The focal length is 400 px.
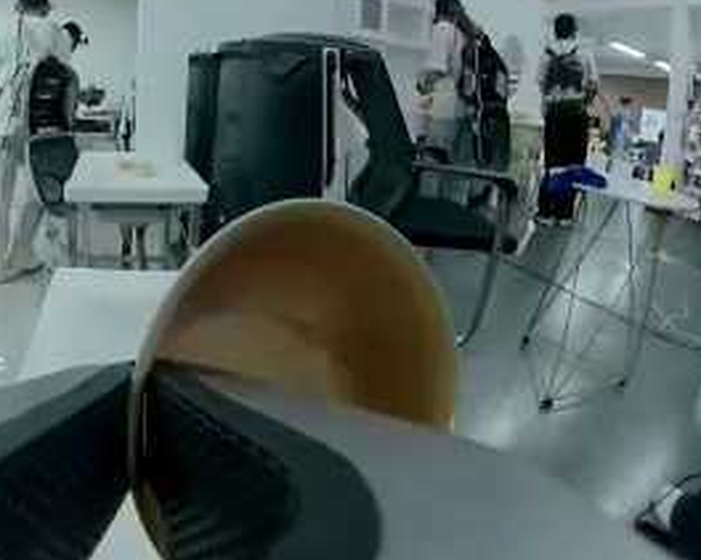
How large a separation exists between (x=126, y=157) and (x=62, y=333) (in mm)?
1330

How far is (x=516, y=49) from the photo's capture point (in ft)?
12.20

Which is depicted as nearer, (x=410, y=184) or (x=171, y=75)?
(x=410, y=184)

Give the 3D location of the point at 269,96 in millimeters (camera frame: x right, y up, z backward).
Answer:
(-269, 693, -1442)

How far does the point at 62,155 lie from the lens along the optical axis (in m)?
1.50

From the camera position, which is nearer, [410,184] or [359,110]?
[410,184]

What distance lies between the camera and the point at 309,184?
1641 mm

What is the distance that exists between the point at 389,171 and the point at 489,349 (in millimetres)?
835

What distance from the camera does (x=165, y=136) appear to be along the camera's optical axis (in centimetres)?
169.8

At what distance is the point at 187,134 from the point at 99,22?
311.3cm

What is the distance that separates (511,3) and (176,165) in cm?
376.3

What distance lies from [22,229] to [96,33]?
10.127 feet

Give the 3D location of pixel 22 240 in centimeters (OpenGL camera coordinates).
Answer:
(-180.0, 13.7, -176.4)

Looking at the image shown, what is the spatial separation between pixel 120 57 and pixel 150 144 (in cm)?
304.1

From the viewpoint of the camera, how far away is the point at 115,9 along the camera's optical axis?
3290 mm

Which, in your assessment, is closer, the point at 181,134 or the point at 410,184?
the point at 410,184

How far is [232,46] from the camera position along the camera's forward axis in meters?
1.43

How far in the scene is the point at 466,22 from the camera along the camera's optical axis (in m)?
2.47

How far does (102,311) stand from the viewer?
0.56 m

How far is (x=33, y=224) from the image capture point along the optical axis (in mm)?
1775

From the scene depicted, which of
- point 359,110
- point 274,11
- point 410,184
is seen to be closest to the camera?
point 410,184

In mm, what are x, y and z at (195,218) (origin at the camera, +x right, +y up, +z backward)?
(-488, 188, -1242)

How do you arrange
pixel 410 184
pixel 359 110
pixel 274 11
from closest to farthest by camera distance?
pixel 410 184, pixel 359 110, pixel 274 11
